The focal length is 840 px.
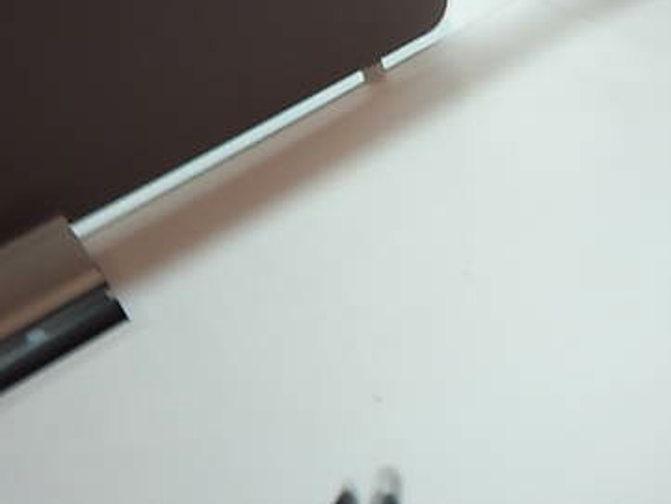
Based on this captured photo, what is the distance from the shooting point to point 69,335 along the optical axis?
695 mm

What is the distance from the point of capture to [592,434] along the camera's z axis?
0.482 m

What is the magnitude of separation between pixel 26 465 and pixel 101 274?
0.605ft

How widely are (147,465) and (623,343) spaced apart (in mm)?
313

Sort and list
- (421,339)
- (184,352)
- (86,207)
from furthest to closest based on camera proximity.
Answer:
(86,207) → (184,352) → (421,339)

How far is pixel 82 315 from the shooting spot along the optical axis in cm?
70.9

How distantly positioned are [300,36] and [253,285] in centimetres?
24.7

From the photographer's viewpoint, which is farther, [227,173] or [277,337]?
[227,173]

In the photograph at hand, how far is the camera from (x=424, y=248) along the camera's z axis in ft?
2.113

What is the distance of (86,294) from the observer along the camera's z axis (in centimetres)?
73.1

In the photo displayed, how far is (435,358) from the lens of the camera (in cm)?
56.1

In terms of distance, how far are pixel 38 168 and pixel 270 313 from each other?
0.774 feet

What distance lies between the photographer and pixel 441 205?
0.676 meters

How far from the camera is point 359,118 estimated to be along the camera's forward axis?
0.809 metres

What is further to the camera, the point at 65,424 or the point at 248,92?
the point at 248,92

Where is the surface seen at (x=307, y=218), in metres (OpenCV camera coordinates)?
(-0.023, -0.028, 0.717)

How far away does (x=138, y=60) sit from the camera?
714 millimetres

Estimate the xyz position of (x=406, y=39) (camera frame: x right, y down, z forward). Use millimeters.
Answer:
(70, -214, 838)

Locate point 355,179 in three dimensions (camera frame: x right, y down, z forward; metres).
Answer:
(0.018, -0.063, 0.738)

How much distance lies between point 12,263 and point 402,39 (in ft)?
1.333

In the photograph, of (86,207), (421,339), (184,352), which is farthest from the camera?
(86,207)

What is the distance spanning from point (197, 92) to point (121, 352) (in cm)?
23.6

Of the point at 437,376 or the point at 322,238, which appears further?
the point at 322,238
